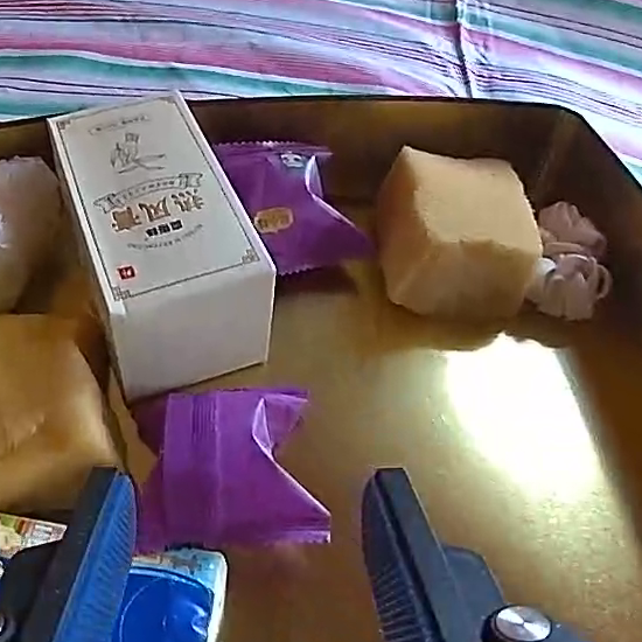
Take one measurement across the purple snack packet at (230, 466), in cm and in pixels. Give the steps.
Physical size ≈ 4.5 cm
Endpoints: (227, 388), (234, 546)
Size in the image = sqrt((234 - 227)^2 + (546 - 388)^2) = 158 px
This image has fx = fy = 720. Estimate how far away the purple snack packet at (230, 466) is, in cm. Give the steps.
Distance from the camera = focal length * physical size / size in the image = 720 * 4.5 / 158 = 20.5 cm
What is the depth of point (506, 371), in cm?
26.1
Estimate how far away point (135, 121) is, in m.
0.250
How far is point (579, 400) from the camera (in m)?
0.254
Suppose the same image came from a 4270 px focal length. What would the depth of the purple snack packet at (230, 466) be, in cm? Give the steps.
Distance from the camera = focal length * physical size / size in the image = 4270 * 4.5 / 158 = 121.6 cm
